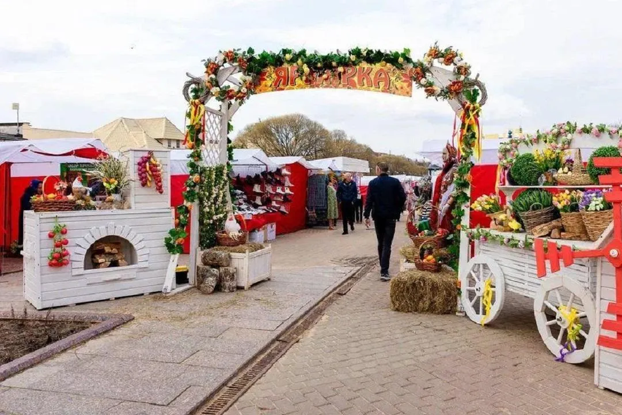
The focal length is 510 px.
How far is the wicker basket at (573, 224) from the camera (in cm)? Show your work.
Edge pixels: (575, 212), (575, 240)
Physical span ≈ 26.4 cm
Span in the image = 240 - 212 = 28 px
Depth = focal length · physical span / span in the image = 510 · 26.4 / 28 = 480.9 cm
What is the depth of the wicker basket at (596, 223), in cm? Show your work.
Edge pixels: (595, 211), (595, 240)
Physical span ≈ 26.3 cm
Span in the image = 240 - 211 = 29 px
Depth = focal length · physical span / span in the image = 510 · 26.3 / 29 = 462.5 cm
